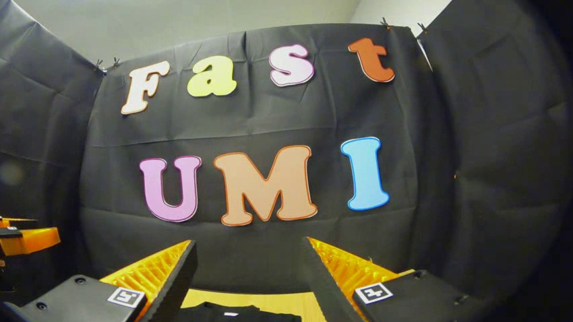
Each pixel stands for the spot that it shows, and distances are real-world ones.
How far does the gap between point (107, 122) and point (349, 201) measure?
112.7cm

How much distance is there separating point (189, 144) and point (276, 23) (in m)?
2.015

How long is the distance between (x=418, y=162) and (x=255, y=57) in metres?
0.821

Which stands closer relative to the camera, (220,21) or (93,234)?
(93,234)

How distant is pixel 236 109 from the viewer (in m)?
0.812

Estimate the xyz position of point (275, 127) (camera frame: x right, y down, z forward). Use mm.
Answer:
(-37, -136, 789)

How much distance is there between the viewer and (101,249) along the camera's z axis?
67.4cm

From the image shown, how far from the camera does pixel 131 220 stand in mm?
710

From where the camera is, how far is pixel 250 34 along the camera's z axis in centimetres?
90.5

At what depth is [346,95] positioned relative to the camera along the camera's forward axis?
806 millimetres

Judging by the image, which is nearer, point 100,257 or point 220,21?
point 100,257

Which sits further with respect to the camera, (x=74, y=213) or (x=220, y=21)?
(x=220, y=21)

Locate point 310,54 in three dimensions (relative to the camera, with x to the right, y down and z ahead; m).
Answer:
(0.124, -0.512, 0.858)

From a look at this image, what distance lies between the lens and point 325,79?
82.7 cm

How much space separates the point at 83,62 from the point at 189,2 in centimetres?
120.1

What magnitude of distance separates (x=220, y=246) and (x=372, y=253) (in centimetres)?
54.0

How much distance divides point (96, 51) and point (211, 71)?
6.664ft

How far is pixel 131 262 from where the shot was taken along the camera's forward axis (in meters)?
0.675

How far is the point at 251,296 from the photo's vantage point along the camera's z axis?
2.141ft

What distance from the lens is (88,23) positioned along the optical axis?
104.0 cm

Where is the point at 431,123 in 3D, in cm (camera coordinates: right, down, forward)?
(61.5, -16.9, 77.4)
